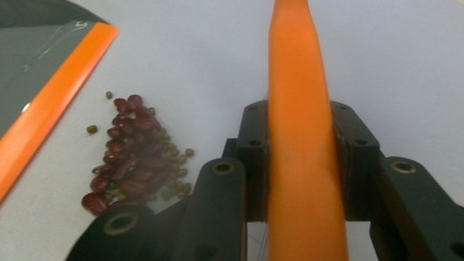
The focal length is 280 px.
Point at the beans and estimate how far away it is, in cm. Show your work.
Pixel: (132, 149)
Opposite edges: (105, 151), (183, 177)
Apparent size = √((183 - 105)² + (177 - 151)²) = 82 px
Actual size ≈ 4.8 cm
Distance from the camera = focal length × actual size / apparent size = 280 × 4.8 / 82 = 16.4 cm
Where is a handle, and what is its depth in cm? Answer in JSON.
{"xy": [297, 82], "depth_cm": 10.2}
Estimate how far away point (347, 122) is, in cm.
9.1
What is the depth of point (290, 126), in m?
0.091
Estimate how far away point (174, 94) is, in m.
0.191
